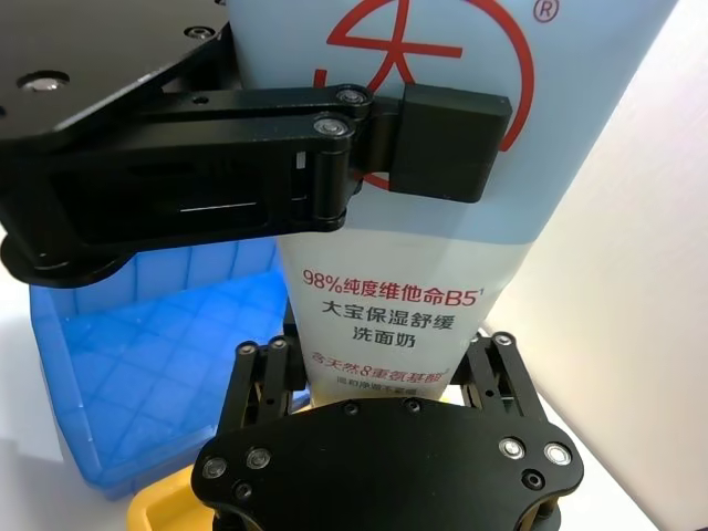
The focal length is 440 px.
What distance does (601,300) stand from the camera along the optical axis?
452mm

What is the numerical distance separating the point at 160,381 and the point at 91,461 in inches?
4.35

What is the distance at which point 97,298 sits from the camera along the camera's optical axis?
375mm

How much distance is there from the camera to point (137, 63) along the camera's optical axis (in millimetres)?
69

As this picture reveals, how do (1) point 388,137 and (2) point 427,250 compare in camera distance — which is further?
(2) point 427,250

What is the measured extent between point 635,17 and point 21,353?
1.405 feet

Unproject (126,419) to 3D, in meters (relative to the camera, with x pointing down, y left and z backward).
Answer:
(0.119, 0.175, -0.329)

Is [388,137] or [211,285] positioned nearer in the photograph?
[388,137]

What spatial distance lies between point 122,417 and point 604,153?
0.485 m

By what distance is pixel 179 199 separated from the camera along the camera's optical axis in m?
0.072

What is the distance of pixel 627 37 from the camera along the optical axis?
0.068m

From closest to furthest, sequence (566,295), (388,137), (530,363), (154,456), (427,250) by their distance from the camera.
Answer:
(388,137)
(427,250)
(154,456)
(566,295)
(530,363)

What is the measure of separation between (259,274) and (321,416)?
365 mm

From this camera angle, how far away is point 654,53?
0.371 meters

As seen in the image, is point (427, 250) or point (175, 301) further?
point (175, 301)

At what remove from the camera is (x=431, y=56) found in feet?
0.240

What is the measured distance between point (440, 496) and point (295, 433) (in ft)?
0.131

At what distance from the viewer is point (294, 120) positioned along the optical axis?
0.070 meters

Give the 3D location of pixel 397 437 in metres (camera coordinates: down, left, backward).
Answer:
(0.045, -0.011, -0.113)

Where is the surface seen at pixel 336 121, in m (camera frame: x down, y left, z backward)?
(-0.023, 0.003, -0.070)

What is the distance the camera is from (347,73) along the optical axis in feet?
0.253

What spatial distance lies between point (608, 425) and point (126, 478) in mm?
471

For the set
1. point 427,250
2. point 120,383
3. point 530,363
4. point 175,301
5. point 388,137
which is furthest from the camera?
point 530,363
